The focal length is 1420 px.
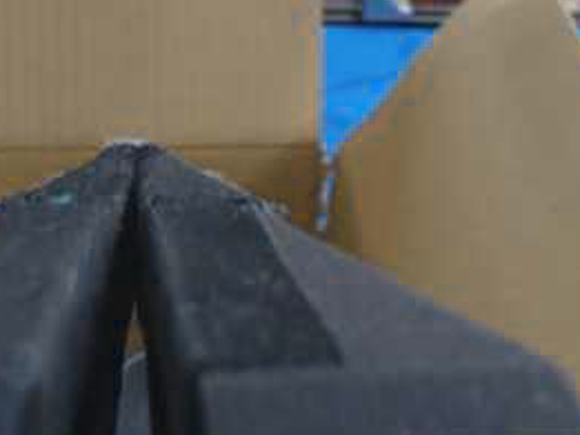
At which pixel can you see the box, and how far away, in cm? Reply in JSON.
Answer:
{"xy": [38, 9], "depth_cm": 53.4}

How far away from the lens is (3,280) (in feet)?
0.323

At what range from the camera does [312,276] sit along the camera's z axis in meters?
0.104

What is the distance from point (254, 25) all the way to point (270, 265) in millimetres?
449

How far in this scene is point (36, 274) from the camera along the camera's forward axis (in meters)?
0.100

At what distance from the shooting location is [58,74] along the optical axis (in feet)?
1.778

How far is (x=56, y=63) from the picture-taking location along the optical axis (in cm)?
54.1

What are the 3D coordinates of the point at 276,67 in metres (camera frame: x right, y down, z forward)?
(-0.005, -0.059, 0.554)

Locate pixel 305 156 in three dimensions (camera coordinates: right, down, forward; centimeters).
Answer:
(0.6, -2.4, 56.3)

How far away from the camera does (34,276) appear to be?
99mm

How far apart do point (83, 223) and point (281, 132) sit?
445mm

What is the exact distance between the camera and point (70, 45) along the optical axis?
539 mm

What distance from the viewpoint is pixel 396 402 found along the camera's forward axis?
78 mm
